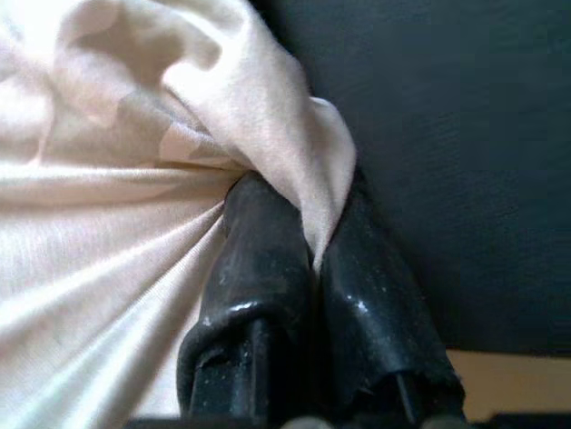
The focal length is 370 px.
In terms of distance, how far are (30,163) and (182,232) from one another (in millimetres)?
42

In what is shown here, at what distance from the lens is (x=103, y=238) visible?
0.292 feet

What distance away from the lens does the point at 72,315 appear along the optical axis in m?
0.083

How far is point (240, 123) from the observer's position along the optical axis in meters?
0.066

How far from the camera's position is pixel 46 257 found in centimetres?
8.8

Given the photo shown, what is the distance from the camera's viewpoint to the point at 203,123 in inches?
2.90

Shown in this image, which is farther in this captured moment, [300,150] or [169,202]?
[169,202]

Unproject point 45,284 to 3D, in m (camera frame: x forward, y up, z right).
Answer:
(0.086, -0.017, -0.056)

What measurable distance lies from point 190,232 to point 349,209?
0.044m

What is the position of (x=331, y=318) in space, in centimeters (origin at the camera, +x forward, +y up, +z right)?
(5.6, -1.6, 0.7)

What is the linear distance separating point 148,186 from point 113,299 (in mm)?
27

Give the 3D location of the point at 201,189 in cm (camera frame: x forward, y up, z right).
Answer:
(8.8, 0.6, -2.0)

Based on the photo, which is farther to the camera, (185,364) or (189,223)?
(189,223)

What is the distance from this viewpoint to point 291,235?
0.195 feet

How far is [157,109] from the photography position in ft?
0.253

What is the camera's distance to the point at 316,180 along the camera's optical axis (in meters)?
0.062

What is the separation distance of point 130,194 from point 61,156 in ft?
0.062

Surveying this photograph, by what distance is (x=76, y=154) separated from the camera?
87 mm

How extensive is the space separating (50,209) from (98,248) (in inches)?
0.63

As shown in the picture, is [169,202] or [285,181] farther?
[169,202]

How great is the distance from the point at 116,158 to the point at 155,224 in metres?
0.018
